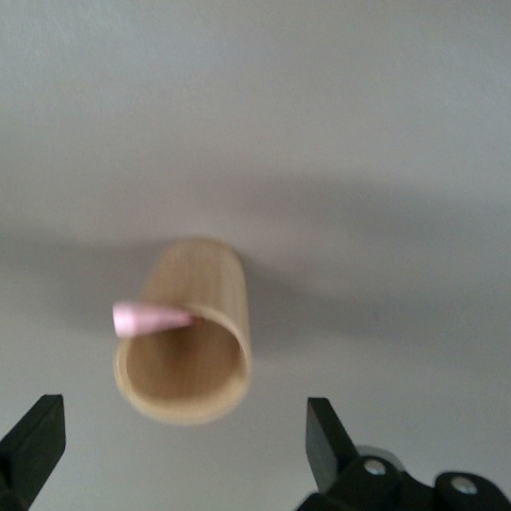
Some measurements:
1. aligned with the orange-brown cup @ (187, 332) within 1.3 cm?
no
2. Along the direction of approach, how far does the orange-brown cup @ (187, 332) lie ahead of the tips (centimeters)?
17.6
3. What is the two-direction offset between the gripper axis and the pink chopstick @ (148, 318) (centimeters)? Use signs: + is left and down.
(2.7, -1.6)
4. how far ahead along the gripper direction is the pink chopstick @ (148, 318)
In centimeters, please.
7.4
